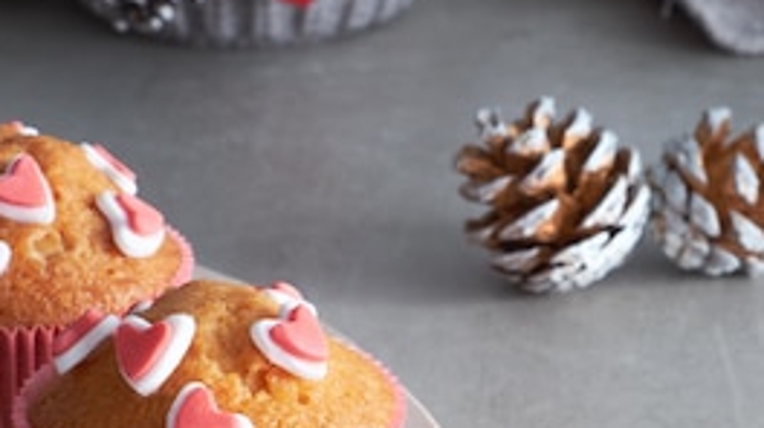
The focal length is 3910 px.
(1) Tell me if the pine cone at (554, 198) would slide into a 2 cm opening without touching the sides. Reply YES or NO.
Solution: NO
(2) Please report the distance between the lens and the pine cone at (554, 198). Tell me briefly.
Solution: About 77.8 cm from the camera.
